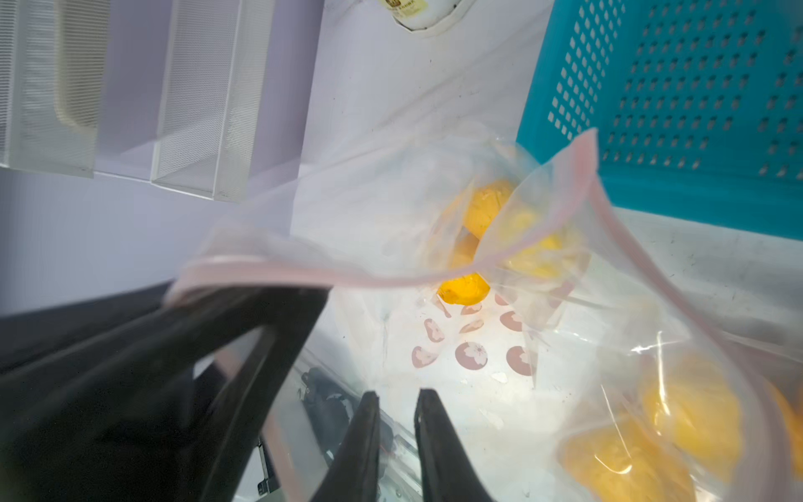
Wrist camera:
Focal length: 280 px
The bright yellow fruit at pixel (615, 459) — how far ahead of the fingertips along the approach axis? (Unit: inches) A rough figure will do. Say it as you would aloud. three inches
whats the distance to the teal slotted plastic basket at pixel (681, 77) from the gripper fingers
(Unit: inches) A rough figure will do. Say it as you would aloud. thirteen inches
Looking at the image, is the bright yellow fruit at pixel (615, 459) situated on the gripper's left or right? right
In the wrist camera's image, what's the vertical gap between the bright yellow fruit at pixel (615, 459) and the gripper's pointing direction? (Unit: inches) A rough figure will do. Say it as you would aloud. down six inches
